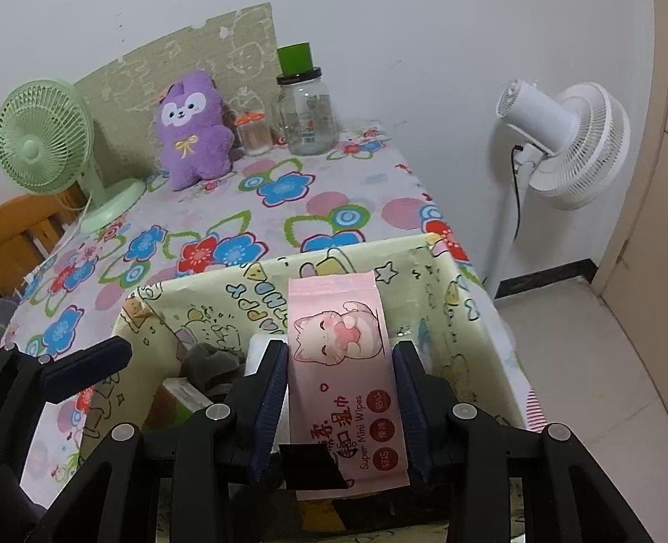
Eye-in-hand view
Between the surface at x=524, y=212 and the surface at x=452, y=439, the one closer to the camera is the surface at x=452, y=439.
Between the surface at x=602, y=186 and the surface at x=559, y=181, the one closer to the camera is the surface at x=602, y=186.
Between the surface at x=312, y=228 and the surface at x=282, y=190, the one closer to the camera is the surface at x=312, y=228.
